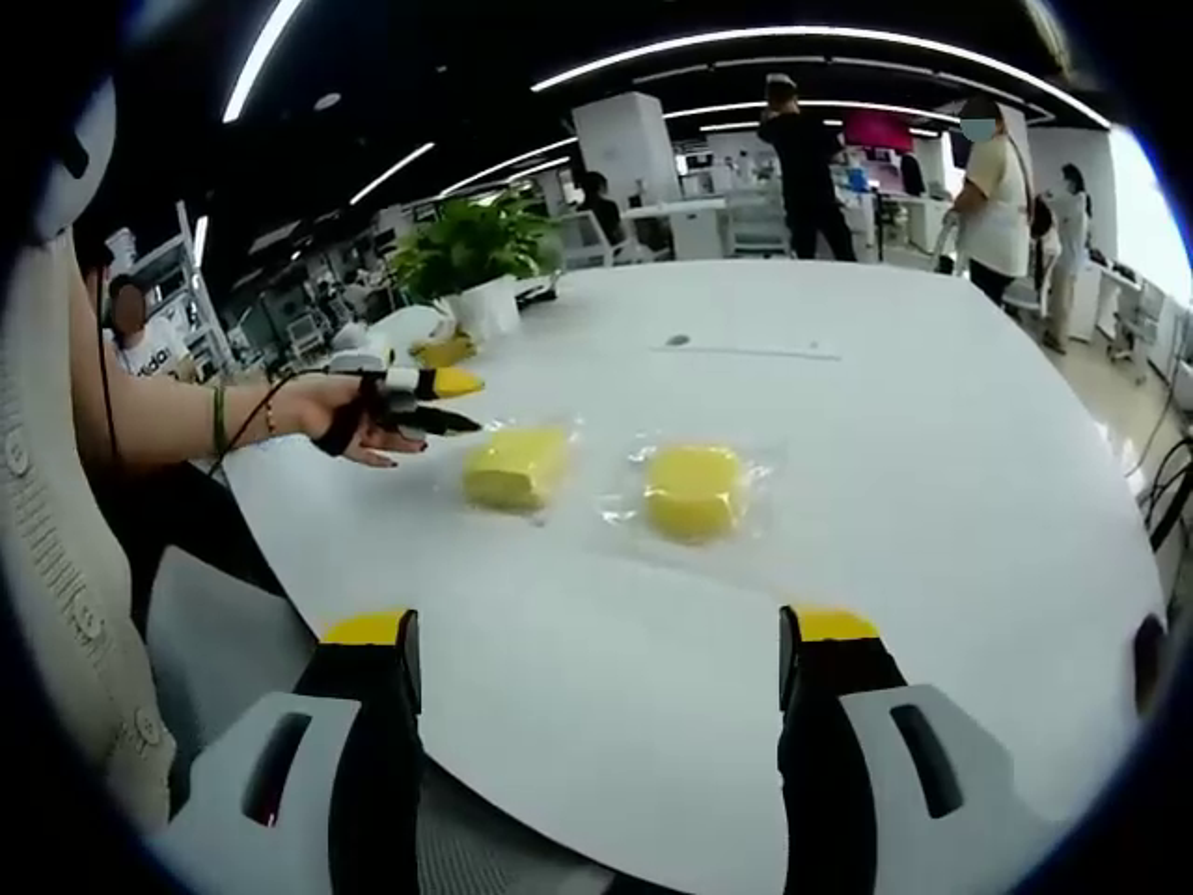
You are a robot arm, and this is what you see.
Input: Tap the potted plant on its left side, camera view. Does the potted plant end up farther or closer, relative to the rounder block at pixel (x=694, y=489)?
Output: closer
Input: If this image were projected onto a thin translucent screen, which side of the rounder block at pixel (x=694, y=489) would the potted plant seem to be on, right or left, to someone standing behind the screen?
Output: right
Input: If a sensor reports each object's distance from the lens in meters, which reading would be lower, the rounder block at pixel (x=694, y=489) or the potted plant?
Output: the rounder block
Input: Someone says the potted plant is farther from the camera than the rounder block at pixel (x=694, y=489). Are they right?
Output: yes
